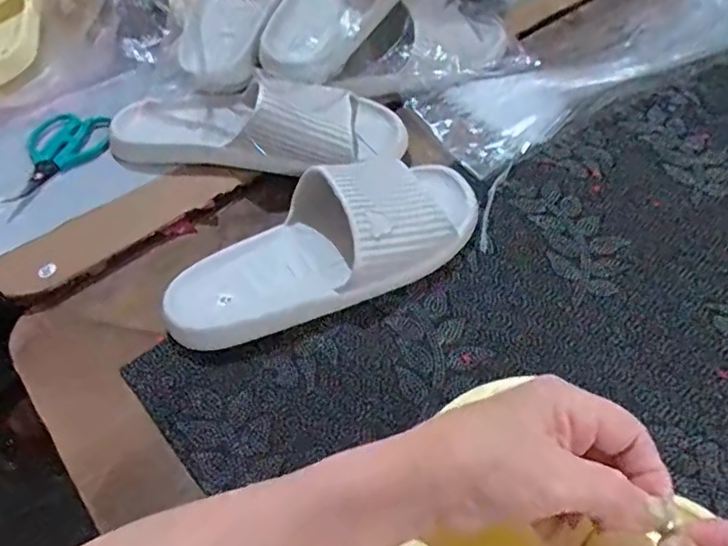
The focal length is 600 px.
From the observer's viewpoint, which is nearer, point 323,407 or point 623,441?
point 623,441

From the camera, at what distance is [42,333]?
0.458 meters

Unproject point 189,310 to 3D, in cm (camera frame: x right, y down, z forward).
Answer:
(-13.1, 2.8, 44.3)

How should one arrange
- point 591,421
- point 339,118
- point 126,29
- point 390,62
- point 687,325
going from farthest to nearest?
point 126,29, point 390,62, point 339,118, point 687,325, point 591,421

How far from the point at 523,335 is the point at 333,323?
0.464 feet

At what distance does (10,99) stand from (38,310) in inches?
11.18

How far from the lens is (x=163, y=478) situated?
38.2cm

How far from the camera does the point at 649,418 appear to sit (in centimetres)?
40.9

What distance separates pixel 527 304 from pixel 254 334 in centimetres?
21.1

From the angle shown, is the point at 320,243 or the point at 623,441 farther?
the point at 320,243

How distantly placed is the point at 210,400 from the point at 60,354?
131 mm

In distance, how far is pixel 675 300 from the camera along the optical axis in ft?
1.558

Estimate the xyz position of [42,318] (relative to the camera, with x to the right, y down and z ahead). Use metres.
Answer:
(-0.260, 0.037, 0.469)

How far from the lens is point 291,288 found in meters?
0.457

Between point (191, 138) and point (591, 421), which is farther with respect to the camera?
point (191, 138)

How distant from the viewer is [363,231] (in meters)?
0.442

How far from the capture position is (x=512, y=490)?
0.250 m

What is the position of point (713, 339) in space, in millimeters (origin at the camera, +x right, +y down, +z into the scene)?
(252, 48, 450)

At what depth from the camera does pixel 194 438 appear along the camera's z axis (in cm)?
40.0

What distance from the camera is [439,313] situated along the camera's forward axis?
46.3cm

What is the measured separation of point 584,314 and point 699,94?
0.337 metres

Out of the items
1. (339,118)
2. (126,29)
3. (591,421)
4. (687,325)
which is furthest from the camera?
(126,29)

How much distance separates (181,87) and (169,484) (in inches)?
15.70
